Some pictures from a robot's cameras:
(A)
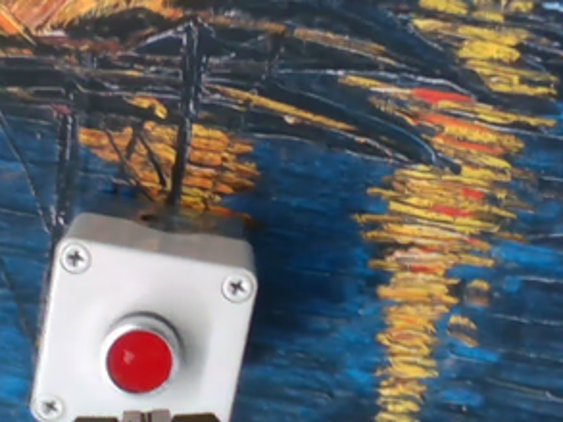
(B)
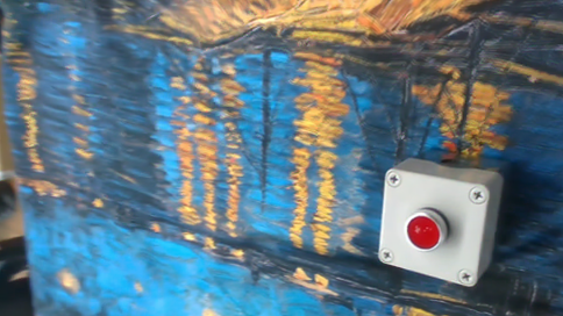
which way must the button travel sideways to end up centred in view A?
right
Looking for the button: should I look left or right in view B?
right
